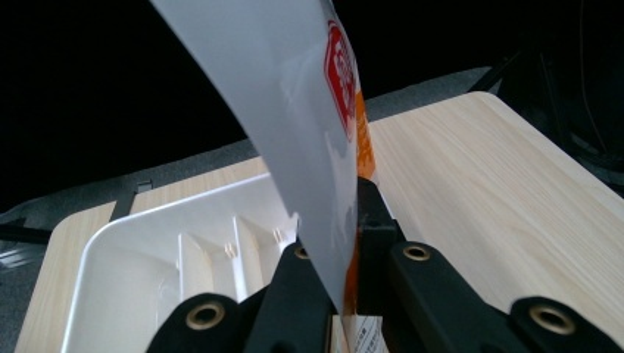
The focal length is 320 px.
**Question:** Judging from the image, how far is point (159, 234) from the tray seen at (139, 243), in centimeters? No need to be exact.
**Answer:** 2 cm

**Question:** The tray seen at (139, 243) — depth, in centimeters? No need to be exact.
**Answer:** 28 cm

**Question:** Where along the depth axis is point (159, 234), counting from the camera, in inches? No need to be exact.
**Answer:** 11 in

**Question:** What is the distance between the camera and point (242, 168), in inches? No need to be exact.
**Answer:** 16 in

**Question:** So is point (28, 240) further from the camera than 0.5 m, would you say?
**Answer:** Yes

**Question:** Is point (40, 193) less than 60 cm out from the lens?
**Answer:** No

